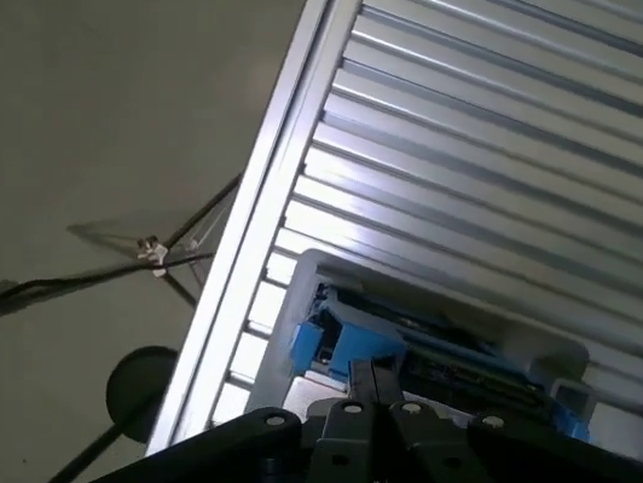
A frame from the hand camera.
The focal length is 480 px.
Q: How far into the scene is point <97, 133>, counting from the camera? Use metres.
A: Depth: 1.168 metres.
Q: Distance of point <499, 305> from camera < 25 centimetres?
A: No.
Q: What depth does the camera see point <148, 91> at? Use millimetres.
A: It's roughly 1159 millimetres from the lens.
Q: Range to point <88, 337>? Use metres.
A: Somewhere near 1.162 metres.
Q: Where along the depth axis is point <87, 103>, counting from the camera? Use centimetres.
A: The camera is 117.3 centimetres from point <87, 103>.
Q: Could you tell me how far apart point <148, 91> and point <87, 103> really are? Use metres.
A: I get 0.156 metres.
